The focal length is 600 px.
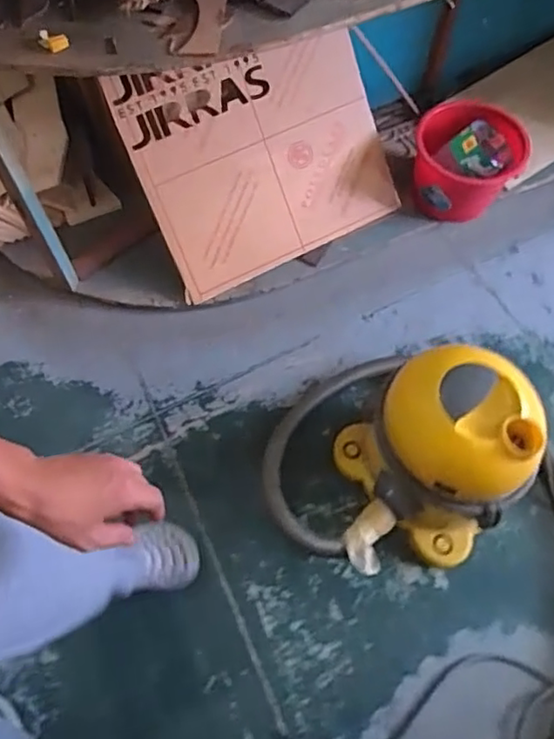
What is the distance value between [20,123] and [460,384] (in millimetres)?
1311

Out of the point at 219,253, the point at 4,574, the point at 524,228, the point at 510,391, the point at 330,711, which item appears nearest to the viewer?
the point at 4,574

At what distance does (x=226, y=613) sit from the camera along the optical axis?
4.429 ft

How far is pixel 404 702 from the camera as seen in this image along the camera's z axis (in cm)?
128.9

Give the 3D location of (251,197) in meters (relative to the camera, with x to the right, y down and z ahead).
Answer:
(-0.068, -0.454, 1.487)

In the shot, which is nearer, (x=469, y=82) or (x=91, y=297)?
(x=91, y=297)

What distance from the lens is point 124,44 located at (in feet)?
2.765

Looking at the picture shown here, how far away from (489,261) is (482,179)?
0.828ft

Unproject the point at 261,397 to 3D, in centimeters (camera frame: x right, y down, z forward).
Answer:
(-4.5, 4.6, 150.6)

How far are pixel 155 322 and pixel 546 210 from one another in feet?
3.773

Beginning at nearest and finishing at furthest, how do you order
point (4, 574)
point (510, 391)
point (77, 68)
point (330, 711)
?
point (4, 574)
point (77, 68)
point (510, 391)
point (330, 711)

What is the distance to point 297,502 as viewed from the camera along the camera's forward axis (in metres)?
1.422

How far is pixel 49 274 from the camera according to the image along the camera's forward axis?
155.8cm

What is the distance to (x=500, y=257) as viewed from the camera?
1656 millimetres

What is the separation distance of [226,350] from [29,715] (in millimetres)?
809

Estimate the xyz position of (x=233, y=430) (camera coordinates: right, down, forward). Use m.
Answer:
(-0.110, 0.121, 1.481)

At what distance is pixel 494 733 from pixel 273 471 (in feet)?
1.882

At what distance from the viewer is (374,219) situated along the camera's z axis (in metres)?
1.625

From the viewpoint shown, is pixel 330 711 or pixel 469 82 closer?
pixel 330 711

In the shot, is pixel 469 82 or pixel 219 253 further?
pixel 469 82

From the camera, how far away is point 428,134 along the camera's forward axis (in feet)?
4.997

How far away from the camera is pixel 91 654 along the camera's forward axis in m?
1.324

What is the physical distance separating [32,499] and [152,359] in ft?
3.351
